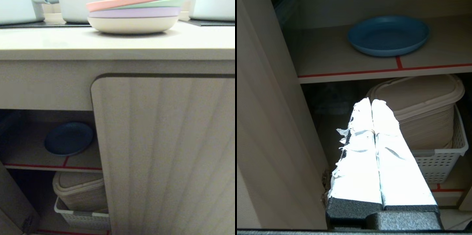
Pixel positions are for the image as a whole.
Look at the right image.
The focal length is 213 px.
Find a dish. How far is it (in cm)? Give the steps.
Location: (389, 35)
Edges: (347, 36), (429, 36)
Size in the image = 429 − 347 = 82 px
Physical size ≈ 19.5 cm
Depth = focal length × physical size / size in the image = 213 × 19.5 / 82 = 50.7 cm
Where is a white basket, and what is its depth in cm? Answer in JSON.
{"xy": [437, 160], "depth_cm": 57.1}
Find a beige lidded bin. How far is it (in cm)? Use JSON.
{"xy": [421, 107], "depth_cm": 49.0}
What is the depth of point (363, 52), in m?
0.485
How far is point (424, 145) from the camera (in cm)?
57.9
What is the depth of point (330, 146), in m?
0.833
